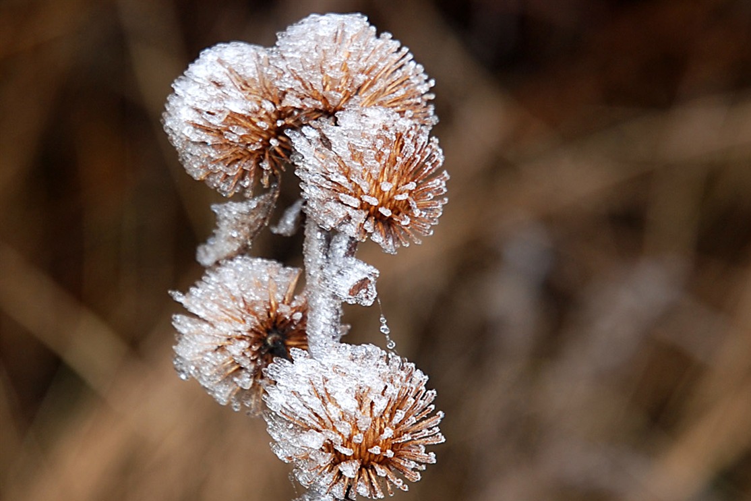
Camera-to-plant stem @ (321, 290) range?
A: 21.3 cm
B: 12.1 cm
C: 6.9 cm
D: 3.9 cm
B
